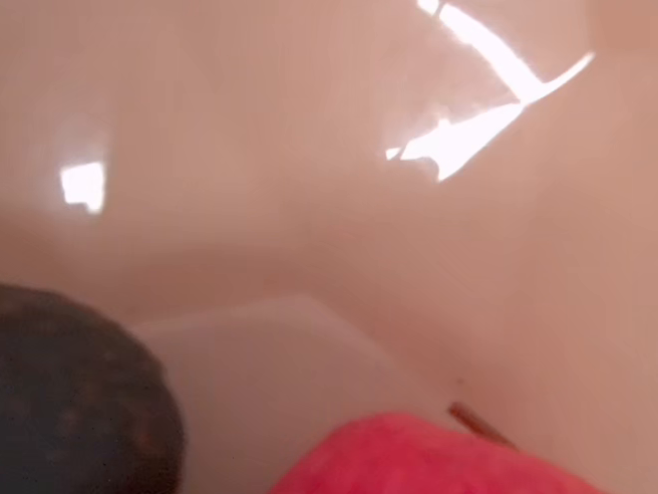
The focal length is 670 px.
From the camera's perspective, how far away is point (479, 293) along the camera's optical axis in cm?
10.5

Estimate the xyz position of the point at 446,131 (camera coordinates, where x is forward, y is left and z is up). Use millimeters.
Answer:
(105, -19, 17)

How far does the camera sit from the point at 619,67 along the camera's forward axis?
0.107m

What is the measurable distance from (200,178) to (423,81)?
0.036m

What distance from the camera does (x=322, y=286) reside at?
103 mm

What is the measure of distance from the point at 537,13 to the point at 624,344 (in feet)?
0.171

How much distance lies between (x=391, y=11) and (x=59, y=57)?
1.85 inches

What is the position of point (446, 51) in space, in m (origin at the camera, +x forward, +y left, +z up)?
(0.105, -0.019, 0.028)

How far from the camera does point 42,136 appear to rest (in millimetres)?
99

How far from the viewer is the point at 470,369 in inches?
4.09

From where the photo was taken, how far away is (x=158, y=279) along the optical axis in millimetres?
101

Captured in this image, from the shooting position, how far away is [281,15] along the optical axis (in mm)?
103

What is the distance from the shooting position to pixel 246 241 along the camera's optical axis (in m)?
0.102

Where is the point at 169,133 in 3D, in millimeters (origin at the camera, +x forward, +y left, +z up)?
(101, 22, 15)

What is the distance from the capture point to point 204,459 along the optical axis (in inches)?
3.94
